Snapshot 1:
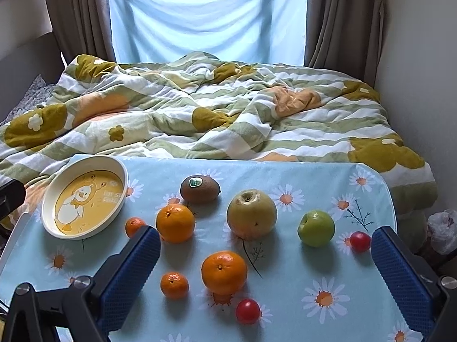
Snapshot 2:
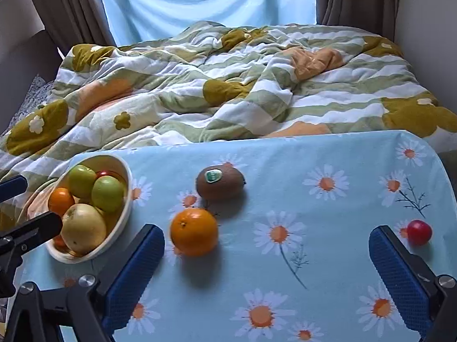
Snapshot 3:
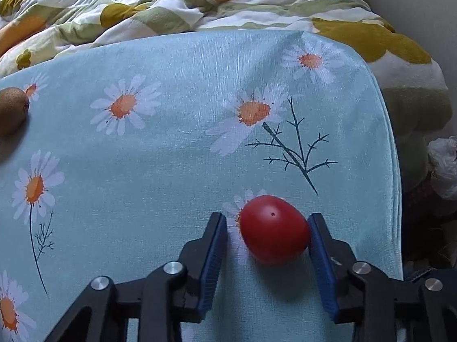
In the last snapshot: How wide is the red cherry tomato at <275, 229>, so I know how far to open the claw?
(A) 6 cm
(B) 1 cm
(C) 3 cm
(C)
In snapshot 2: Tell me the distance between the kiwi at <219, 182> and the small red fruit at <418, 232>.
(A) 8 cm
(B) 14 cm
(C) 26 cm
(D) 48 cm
(C)
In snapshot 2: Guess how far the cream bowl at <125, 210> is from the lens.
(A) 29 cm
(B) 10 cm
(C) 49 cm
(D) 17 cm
(A)
